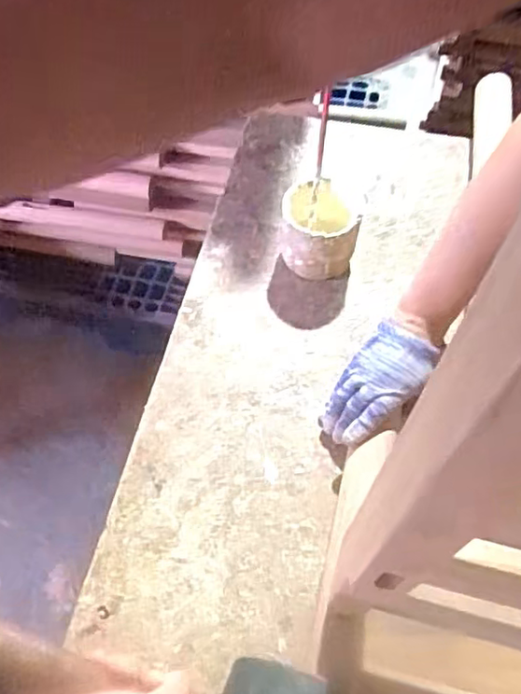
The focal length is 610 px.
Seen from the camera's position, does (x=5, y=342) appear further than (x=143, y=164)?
Yes

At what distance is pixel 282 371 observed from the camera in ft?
2.254

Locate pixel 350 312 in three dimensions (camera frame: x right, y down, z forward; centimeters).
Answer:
(10.4, -3.6, 75.3)

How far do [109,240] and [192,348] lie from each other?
2.609 feet

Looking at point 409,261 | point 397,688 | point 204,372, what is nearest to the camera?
point 397,688

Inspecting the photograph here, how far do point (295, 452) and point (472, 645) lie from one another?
0.777ft

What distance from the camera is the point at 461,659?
0.492 m

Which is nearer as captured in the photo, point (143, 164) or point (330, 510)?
point (330, 510)

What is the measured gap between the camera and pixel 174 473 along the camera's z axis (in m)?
0.608

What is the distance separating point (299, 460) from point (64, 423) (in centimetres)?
91.0

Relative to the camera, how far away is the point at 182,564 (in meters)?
0.554

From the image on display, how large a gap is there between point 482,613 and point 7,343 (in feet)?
4.433

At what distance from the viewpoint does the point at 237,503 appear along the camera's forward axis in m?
0.595

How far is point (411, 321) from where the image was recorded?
24.44 inches

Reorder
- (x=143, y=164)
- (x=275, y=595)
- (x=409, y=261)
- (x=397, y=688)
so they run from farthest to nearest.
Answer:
(x=143, y=164)
(x=409, y=261)
(x=275, y=595)
(x=397, y=688)

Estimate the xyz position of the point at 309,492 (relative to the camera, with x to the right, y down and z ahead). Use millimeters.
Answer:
(48, 146, 606)

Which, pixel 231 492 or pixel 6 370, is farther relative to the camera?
pixel 6 370

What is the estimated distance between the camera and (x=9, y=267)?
1506mm

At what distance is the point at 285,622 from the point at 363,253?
17.67 inches

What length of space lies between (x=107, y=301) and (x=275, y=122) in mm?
693

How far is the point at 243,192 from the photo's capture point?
842mm

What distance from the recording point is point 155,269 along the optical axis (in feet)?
4.763

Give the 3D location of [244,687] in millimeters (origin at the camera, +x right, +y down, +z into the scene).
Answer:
(-11, 237, 401)
